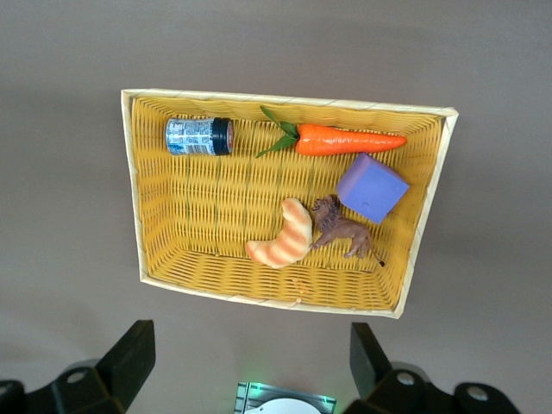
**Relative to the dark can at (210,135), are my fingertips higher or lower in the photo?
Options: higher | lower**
lower

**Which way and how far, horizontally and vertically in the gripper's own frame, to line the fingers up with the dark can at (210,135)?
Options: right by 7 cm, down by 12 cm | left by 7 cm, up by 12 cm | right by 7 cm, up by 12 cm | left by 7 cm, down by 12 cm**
left by 7 cm, up by 12 cm

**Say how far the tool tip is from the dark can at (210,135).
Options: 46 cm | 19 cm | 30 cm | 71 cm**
30 cm

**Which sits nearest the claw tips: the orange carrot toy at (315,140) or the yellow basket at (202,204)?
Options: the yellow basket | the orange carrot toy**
the orange carrot toy

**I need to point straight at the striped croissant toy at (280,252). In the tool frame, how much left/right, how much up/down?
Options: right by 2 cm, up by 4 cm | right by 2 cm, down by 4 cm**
right by 2 cm, down by 4 cm

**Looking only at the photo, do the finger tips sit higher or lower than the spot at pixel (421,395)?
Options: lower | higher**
higher

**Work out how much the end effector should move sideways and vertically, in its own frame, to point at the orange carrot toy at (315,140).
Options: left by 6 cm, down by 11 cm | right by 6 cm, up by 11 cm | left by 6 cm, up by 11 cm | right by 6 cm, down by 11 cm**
right by 6 cm, up by 11 cm

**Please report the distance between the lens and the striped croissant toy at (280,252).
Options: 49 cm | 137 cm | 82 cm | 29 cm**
49 cm

